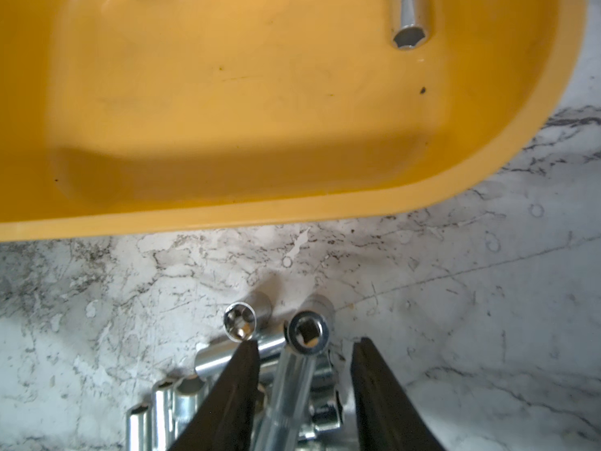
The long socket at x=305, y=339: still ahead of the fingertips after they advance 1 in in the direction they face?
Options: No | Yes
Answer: No
